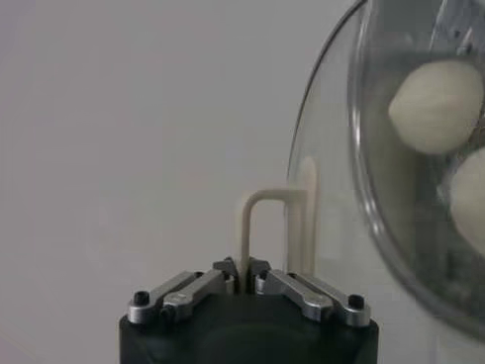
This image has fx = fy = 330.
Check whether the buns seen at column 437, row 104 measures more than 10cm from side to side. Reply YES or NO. NO
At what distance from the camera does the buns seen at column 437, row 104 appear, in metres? 0.245m or so.
